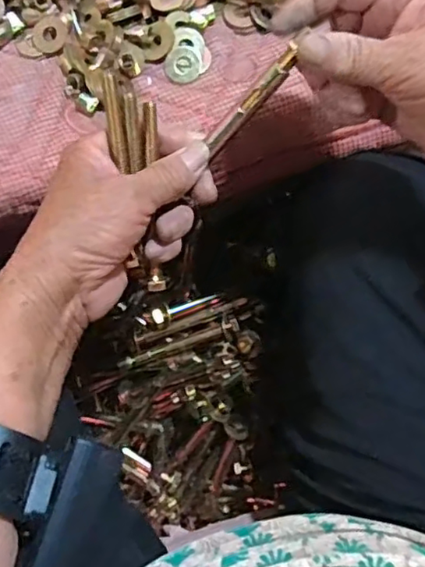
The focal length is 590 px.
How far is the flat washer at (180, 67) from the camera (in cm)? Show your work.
Edges: (183, 45), (183, 84)
Physical span ≈ 2.7 cm
Span in the image = 84 - 45 = 39 px
Depth = focal length * physical span / span in the image = 590 * 2.7 / 39 = 40.8 cm
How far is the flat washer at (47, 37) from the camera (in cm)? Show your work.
Edges: (49, 15), (49, 55)
Physical span ≈ 2.8 cm
Span in the image = 55 - 15 = 40 px
Depth = focal length * physical span / span in the image = 590 * 2.8 / 40 = 41.3 cm
